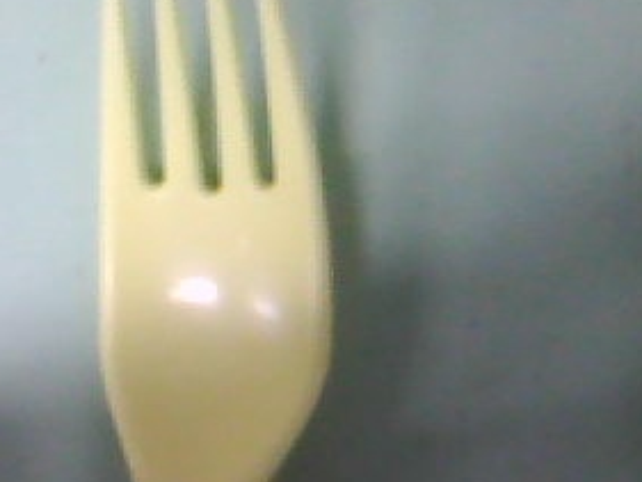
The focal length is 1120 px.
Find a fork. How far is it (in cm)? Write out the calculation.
Pixel: (213, 263)
Endpoints: (113, 418), (307, 418)
Apparent size = 307 − 113 = 194 px
Real size ≈ 2.0 cm
Distance from the camera = focal length × real size ÷ apparent size = 1120 × 2.0 ÷ 194 = 11.5 cm
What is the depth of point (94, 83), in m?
0.121
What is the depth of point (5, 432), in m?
0.128
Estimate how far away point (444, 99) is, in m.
0.119
